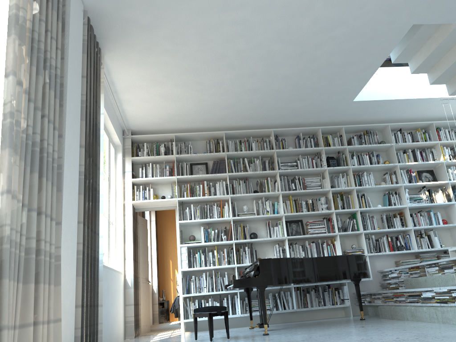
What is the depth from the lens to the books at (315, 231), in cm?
650.5
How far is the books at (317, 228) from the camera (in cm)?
651.0
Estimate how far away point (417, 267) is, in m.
5.478
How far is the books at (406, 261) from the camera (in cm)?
647.3
